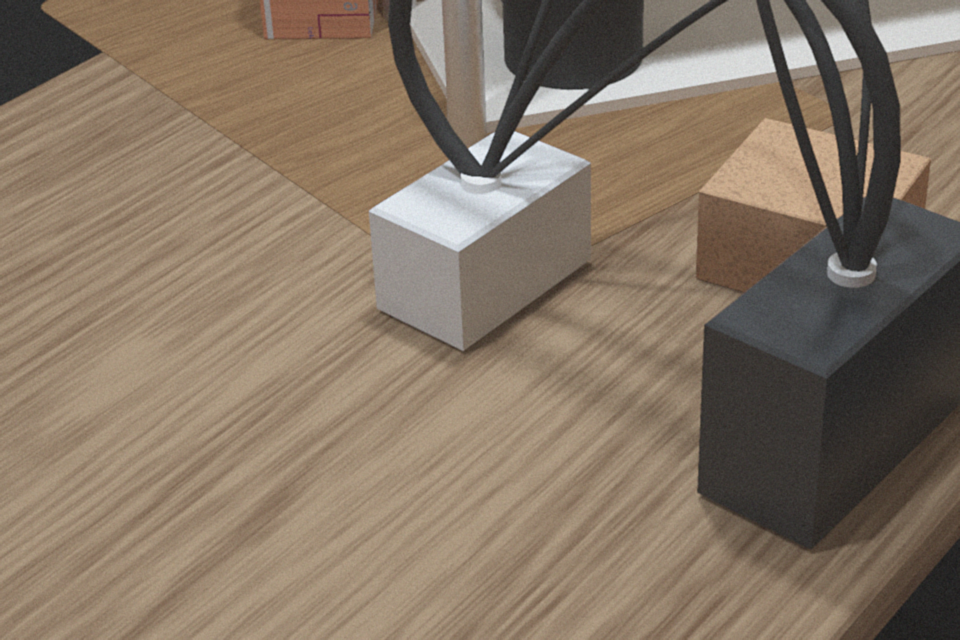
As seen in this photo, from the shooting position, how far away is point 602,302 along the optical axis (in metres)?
0.90

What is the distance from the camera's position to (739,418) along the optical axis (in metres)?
0.74

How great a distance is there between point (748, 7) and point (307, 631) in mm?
547

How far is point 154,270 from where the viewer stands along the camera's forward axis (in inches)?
36.77

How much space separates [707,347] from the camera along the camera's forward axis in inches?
29.00

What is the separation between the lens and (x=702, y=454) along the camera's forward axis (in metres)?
0.77

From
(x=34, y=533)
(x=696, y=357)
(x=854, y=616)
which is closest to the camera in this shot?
(x=854, y=616)

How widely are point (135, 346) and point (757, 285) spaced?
0.994ft

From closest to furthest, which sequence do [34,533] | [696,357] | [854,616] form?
[854,616] < [34,533] < [696,357]

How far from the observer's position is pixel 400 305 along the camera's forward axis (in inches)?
34.76

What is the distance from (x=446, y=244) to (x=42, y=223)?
0.817 feet

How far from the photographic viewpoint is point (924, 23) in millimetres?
1099

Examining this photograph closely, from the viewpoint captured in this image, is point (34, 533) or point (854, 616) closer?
point (854, 616)

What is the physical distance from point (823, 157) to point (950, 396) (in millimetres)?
148

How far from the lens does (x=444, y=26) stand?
983mm

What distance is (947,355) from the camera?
0.79 metres

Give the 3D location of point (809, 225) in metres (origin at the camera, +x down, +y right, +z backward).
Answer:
(-0.043, 0.149, -0.860)

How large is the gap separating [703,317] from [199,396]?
0.23 meters

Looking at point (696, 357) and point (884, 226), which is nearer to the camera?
point (884, 226)

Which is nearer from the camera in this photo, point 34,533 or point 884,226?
point 884,226

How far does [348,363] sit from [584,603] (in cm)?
18.8

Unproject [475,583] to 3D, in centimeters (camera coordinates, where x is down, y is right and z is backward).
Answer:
(10.4, -0.2, -74.7)

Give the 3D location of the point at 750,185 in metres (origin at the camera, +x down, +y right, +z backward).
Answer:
(-0.063, 0.126, -0.883)
